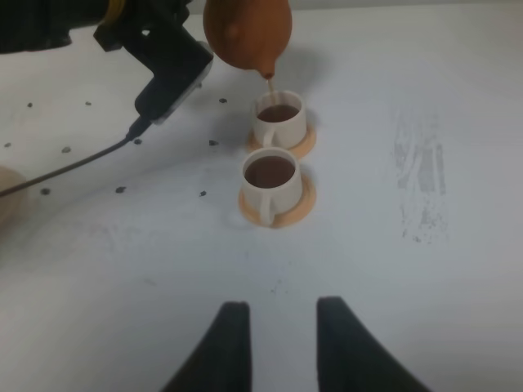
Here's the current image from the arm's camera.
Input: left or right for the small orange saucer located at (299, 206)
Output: Right
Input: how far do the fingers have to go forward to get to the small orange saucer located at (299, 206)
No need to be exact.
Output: Around 12 inches
